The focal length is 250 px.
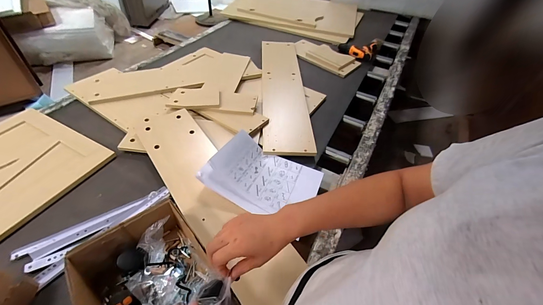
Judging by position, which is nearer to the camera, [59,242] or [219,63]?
[59,242]

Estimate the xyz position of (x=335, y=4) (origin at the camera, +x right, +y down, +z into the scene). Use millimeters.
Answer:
(413, -957, 1622)

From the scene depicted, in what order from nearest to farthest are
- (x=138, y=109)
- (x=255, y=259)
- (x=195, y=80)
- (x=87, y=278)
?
(x=255, y=259), (x=87, y=278), (x=138, y=109), (x=195, y=80)

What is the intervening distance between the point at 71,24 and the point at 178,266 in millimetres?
2617

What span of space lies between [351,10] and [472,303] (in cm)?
184.2

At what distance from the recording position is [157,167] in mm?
659

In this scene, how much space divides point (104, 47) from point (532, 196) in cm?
294.7

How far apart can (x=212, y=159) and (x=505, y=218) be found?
1.752ft

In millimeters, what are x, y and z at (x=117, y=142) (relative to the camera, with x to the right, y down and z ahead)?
(-452, -29, 736)

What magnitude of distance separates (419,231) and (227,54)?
1073 mm

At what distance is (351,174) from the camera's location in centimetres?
75.2

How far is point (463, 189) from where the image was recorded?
0.219 m

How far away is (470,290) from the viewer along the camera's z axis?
0.164 meters

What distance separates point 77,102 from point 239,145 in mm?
636

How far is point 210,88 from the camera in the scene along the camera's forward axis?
90.8 cm

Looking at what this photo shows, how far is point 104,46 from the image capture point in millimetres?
2336

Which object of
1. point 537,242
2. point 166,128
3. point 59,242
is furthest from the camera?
point 166,128

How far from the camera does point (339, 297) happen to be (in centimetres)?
25.7

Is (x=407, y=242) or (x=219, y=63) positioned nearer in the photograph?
(x=407, y=242)

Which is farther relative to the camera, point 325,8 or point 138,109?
point 325,8

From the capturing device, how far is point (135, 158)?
2.311ft

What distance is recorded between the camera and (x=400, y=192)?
36.7cm

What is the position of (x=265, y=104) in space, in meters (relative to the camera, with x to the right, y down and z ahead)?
(-0.020, -0.170, 0.896)
